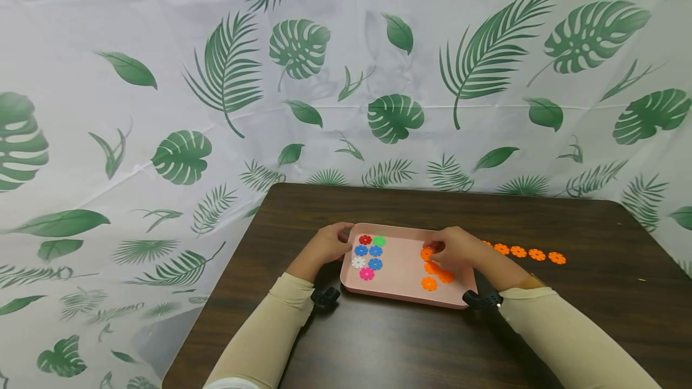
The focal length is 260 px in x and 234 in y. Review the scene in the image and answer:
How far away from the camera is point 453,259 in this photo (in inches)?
21.15

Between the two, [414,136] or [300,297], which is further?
[414,136]

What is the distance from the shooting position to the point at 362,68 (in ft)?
2.014

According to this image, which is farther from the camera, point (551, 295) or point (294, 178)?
point (294, 178)

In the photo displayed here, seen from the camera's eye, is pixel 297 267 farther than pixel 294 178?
No

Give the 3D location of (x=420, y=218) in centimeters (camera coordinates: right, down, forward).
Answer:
(21.5, 7.1, 71.9)

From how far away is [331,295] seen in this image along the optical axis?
50.3cm

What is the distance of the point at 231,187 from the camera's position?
746mm

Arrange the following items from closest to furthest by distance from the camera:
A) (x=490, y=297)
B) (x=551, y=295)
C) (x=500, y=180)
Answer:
1. (x=551, y=295)
2. (x=490, y=297)
3. (x=500, y=180)

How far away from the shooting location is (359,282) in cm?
56.8

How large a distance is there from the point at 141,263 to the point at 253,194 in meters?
0.351

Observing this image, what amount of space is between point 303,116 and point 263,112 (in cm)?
10.6

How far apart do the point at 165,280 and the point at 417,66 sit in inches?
36.99

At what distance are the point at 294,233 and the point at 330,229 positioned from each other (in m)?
0.150

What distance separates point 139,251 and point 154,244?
38mm

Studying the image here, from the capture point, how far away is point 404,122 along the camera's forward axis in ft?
2.248

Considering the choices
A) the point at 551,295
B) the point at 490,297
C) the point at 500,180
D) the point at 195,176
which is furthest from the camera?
the point at 500,180

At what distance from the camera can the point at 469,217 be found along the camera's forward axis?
27.89 inches

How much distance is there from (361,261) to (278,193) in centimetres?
37.1

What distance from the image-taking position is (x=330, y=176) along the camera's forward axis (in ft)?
2.716

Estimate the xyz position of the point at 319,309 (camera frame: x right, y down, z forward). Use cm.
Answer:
(-4.7, 25.7, 52.3)

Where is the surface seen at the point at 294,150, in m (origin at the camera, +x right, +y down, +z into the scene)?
(-0.147, -0.150, 0.781)

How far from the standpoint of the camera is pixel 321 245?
51.8 centimetres
